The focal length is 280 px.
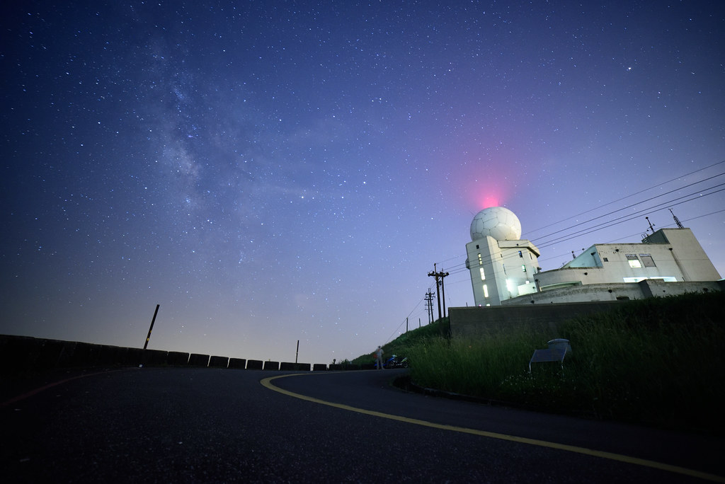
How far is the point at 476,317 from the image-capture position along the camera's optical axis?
15.9 m

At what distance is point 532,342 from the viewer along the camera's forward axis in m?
9.00

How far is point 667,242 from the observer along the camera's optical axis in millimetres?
34250

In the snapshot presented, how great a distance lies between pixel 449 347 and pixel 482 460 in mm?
8240

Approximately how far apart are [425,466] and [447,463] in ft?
0.67

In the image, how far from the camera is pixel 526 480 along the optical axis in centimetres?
186

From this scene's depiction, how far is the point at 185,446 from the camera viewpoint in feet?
6.88

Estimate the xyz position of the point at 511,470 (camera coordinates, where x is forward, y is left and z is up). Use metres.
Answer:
(2.00, -1.05, -1.61)

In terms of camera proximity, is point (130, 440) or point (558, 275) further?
point (558, 275)

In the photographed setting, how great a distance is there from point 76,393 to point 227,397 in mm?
1889

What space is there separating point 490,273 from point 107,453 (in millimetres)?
42477

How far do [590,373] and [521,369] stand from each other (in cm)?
157

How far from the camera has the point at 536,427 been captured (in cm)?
357

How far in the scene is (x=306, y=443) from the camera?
2436 mm

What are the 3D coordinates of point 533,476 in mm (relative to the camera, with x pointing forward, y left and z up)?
(1923, -1156, -1587)

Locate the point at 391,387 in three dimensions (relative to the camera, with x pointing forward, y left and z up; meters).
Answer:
(8.82, -0.89, -4.51)

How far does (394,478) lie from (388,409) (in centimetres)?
274

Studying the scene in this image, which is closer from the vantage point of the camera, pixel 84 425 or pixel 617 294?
pixel 84 425

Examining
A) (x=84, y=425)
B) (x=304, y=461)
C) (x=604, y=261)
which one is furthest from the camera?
(x=604, y=261)

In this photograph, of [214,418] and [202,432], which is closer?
[202,432]

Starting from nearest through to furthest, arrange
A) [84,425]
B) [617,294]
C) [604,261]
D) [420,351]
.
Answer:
1. [84,425]
2. [420,351]
3. [617,294]
4. [604,261]

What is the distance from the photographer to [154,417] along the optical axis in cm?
285

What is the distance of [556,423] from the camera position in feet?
13.2
